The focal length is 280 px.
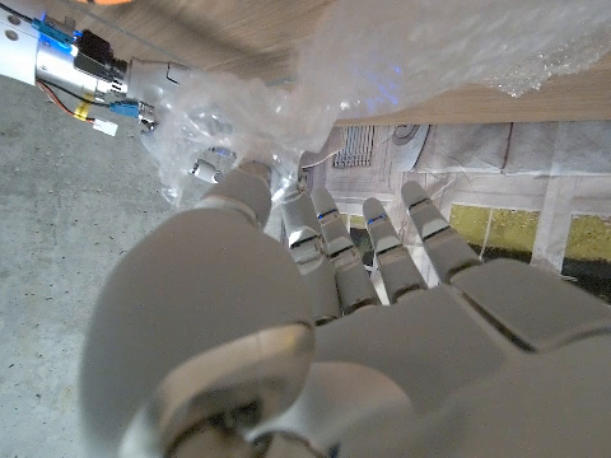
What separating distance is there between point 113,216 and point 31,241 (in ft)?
0.487

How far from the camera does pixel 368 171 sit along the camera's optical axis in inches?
28.94

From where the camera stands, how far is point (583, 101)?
371 millimetres

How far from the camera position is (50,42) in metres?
0.298

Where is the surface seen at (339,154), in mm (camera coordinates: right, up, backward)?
(101, 197, -815)

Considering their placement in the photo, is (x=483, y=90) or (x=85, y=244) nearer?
(x=483, y=90)

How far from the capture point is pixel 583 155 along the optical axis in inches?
16.65

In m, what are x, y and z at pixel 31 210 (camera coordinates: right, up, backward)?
(-0.564, 0.034, -0.646)

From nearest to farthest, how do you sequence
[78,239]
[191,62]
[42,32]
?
[42,32] → [191,62] → [78,239]

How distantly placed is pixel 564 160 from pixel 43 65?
0.704 metres

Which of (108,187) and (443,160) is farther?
(108,187)

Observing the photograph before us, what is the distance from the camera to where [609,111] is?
380mm

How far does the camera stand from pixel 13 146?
61.7cm

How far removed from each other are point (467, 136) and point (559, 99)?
182mm

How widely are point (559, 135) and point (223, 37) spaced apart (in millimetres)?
572

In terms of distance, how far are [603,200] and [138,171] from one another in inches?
37.55

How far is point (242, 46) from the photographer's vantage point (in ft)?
1.526

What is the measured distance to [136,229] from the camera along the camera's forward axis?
77.5 centimetres

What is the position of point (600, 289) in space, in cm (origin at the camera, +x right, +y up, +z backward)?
(43.0, -8.1, -37.2)

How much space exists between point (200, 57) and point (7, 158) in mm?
425

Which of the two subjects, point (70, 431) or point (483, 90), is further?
point (70, 431)

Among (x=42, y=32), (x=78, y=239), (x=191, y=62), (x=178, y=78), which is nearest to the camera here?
(x=42, y=32)

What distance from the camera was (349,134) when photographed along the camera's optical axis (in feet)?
2.592
